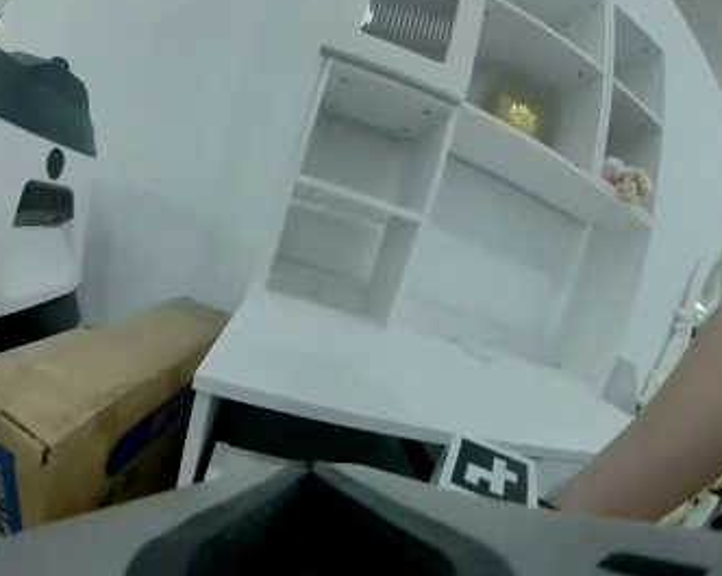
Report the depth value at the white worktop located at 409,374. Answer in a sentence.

I'd say 50 cm.

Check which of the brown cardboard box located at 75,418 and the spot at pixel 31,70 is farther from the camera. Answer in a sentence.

The spot at pixel 31,70 is the farther one.

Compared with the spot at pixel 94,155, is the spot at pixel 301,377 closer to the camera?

Yes

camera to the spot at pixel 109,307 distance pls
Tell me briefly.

Around 75 cm.

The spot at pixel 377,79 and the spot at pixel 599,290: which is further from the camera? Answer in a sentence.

The spot at pixel 599,290 is deeper.

